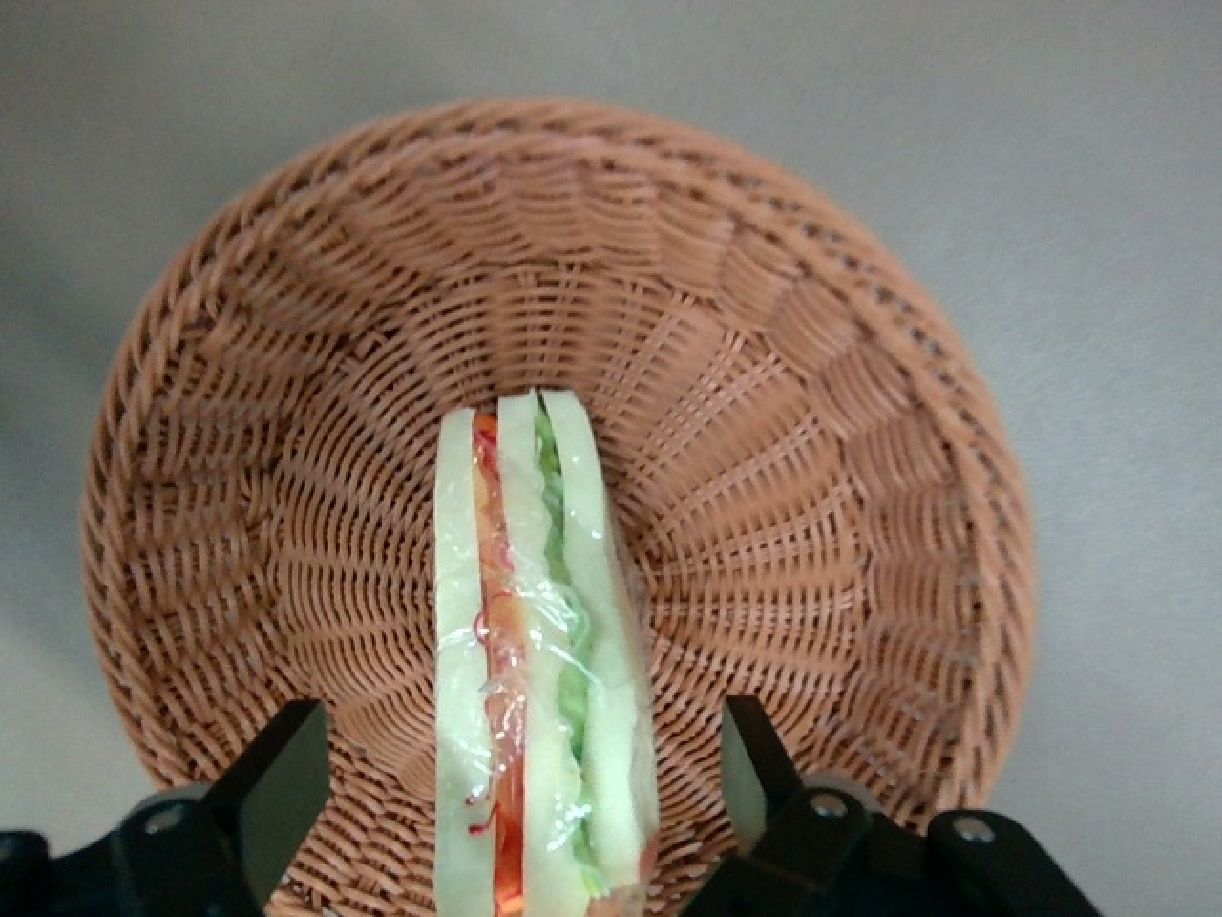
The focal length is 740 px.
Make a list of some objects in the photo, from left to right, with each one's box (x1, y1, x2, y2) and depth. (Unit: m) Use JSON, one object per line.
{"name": "brown wicker basket", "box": [84, 99, 1033, 915], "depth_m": 0.244}
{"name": "wrapped sandwich", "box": [433, 392, 659, 917], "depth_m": 0.163}

